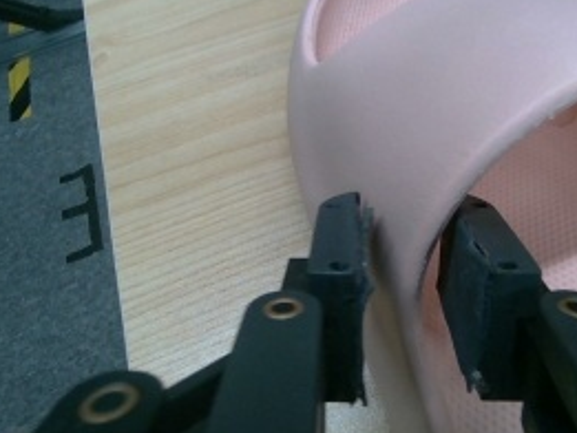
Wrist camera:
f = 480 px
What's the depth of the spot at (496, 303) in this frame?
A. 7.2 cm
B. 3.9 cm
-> A
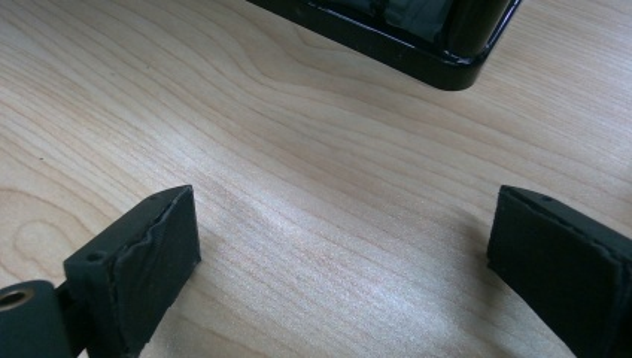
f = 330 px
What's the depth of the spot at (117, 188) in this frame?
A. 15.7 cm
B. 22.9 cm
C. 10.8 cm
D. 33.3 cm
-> C
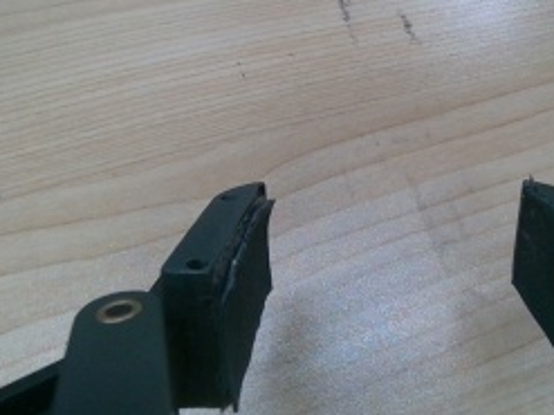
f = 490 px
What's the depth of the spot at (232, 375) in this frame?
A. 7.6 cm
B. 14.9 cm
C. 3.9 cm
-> A
